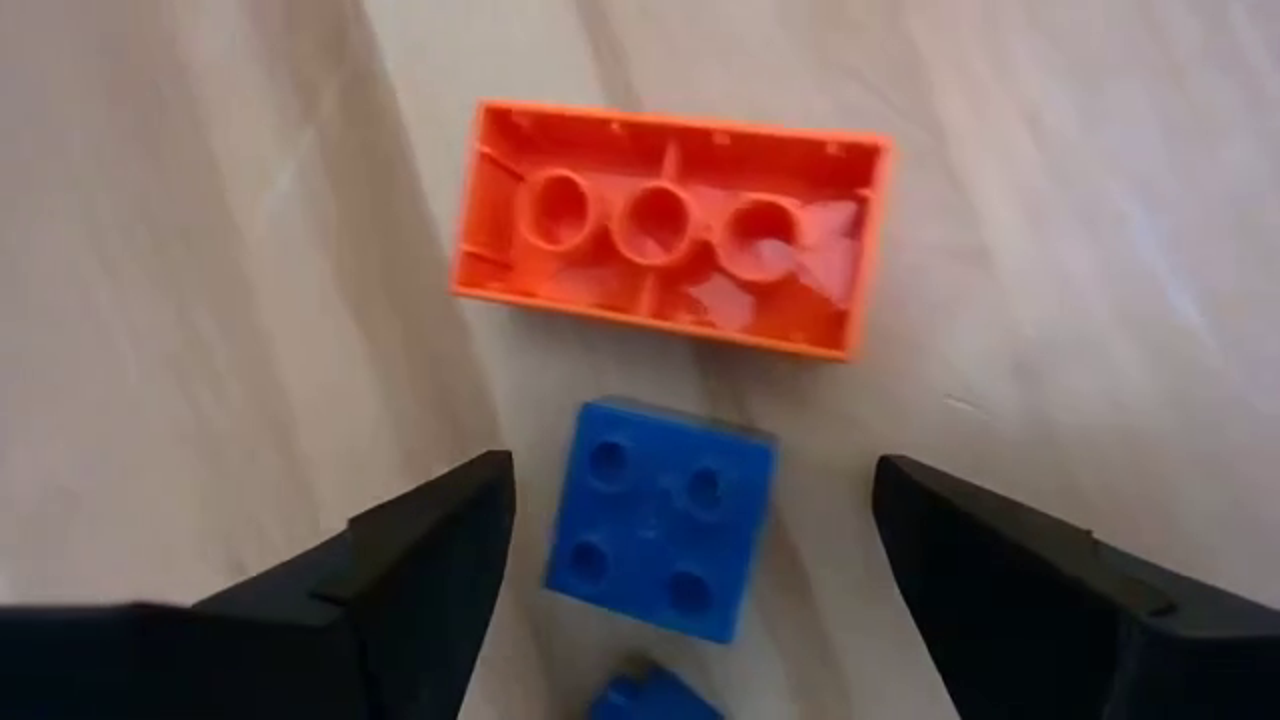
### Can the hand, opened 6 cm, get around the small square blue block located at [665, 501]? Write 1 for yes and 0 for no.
1

